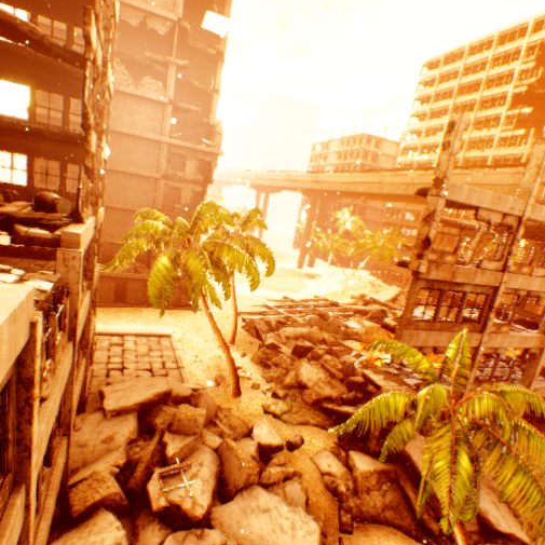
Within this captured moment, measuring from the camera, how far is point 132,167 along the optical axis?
29.9 meters

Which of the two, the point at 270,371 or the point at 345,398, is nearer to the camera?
the point at 345,398

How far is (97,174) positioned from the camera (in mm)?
12989

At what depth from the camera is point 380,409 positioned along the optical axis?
9516mm

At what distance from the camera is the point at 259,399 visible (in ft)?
64.9

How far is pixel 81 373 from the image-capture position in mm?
13072

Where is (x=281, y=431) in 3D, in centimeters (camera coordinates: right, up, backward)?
(41, -815, -1746)

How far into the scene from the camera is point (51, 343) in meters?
7.37

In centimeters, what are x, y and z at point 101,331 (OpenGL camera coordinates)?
(-1234, -433, -2431)

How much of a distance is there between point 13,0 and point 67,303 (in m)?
14.9

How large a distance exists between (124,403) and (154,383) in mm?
1611

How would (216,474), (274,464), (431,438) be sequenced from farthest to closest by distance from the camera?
(274,464), (216,474), (431,438)

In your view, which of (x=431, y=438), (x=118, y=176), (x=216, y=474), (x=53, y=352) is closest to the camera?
(x=53, y=352)

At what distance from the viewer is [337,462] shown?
51.7 feet

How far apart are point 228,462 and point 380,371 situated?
29.6 ft

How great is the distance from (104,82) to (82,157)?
5646 millimetres

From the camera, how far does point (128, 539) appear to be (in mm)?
9476

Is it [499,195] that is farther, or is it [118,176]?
[118,176]

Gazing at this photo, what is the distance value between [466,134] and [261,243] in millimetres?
48146

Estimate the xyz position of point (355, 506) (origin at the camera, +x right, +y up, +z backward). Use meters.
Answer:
(3.38, -9.63, -14.04)

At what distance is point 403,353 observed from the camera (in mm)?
10099

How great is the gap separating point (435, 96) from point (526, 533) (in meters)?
71.8
